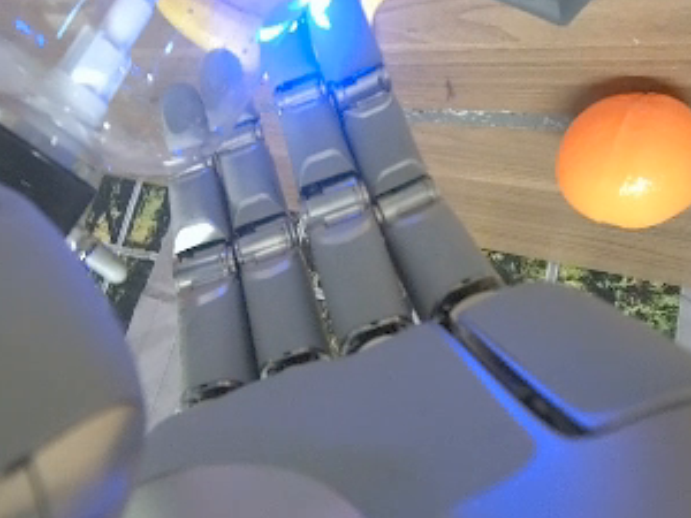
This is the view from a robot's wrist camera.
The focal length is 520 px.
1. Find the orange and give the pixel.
(632, 157)
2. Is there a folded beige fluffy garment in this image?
nope
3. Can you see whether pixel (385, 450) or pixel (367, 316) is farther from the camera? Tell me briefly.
The more distant is pixel (367, 316).
